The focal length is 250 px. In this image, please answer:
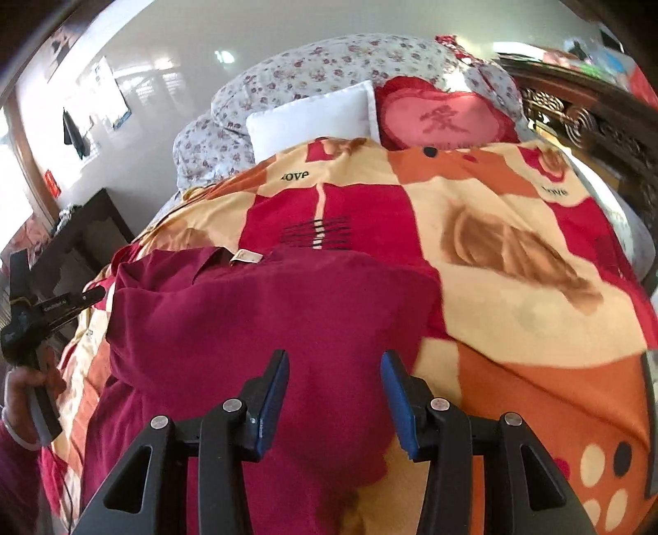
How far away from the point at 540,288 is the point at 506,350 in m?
0.079

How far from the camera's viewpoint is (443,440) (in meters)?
0.058

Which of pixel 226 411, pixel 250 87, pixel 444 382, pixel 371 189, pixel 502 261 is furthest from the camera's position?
pixel 250 87

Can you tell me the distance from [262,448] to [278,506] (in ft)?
0.392

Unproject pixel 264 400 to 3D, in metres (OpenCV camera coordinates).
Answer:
(-0.023, 0.037, 0.079)

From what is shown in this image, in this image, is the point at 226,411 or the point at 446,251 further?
the point at 446,251

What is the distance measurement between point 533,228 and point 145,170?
1.751 m

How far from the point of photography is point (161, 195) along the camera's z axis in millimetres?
1248

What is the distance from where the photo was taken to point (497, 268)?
236mm

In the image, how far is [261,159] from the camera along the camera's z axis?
67.4cm

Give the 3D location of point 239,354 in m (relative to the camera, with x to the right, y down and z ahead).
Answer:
(-0.071, 0.049, 0.185)

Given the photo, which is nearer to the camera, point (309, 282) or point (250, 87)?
point (309, 282)

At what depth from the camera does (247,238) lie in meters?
0.374

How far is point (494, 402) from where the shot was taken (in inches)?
5.81

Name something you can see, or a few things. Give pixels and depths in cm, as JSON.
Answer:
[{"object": "red heart cushion", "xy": [446, 117], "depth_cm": 51.5}]

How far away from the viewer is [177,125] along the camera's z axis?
3.040 ft

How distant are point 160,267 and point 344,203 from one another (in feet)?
0.901

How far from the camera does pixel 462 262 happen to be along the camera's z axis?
9.81 inches
